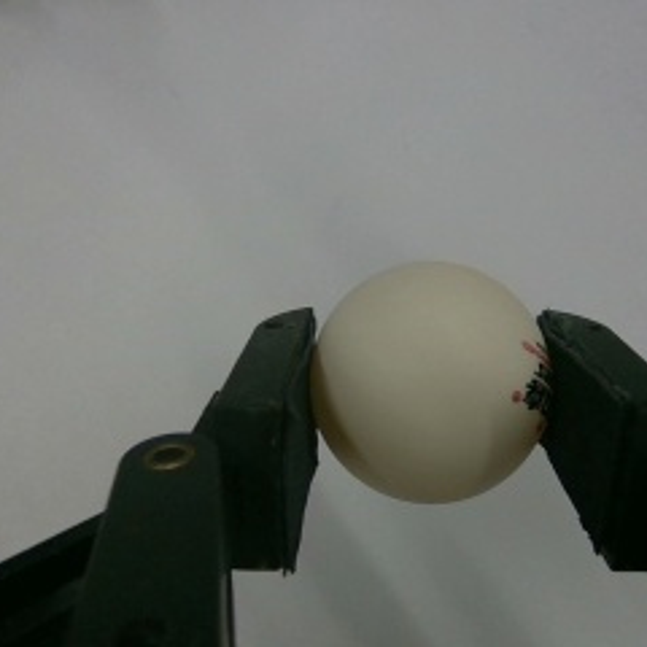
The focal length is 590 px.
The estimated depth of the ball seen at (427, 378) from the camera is 8.2 cm.
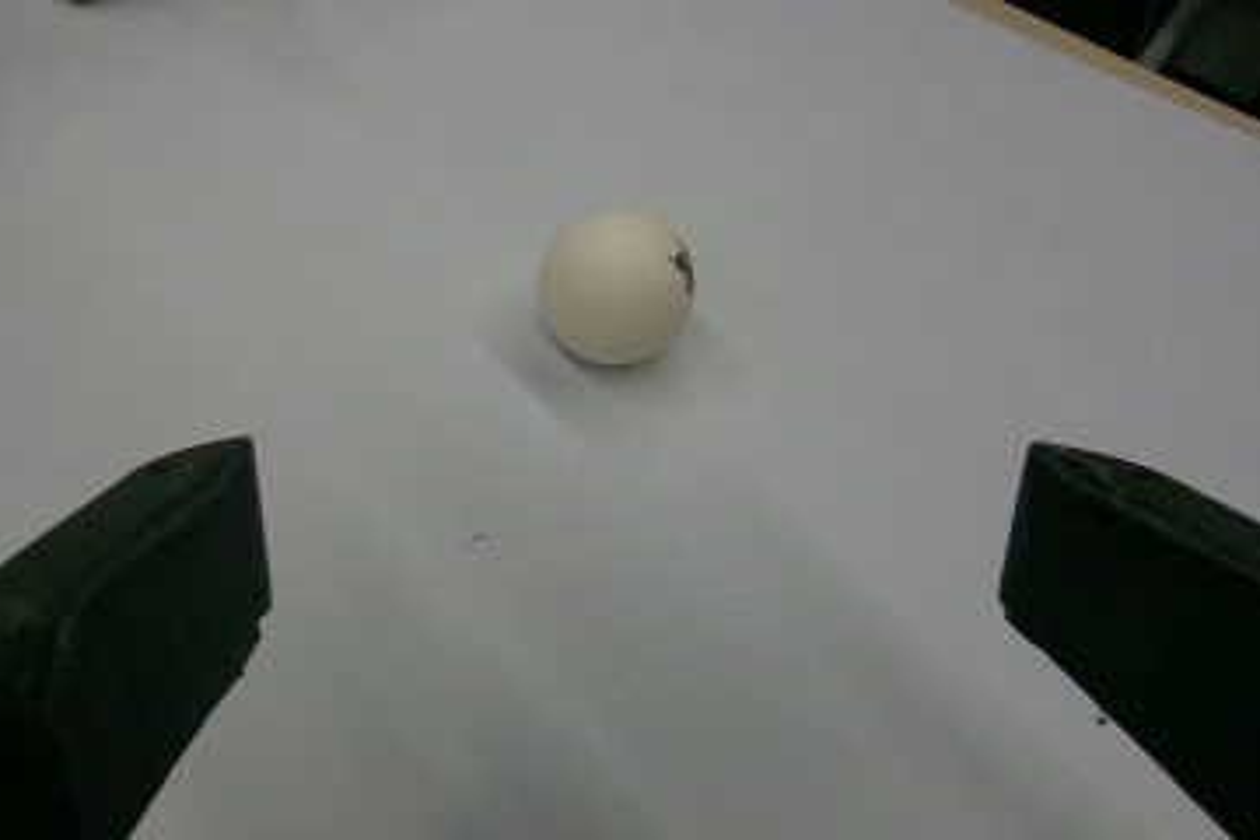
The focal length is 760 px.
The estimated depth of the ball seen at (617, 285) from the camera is 18.0 cm.
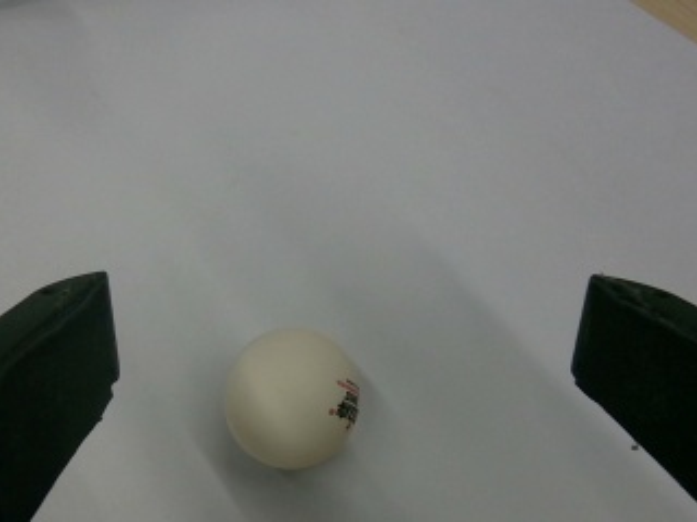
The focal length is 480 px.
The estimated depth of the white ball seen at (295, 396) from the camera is 12.5 cm.
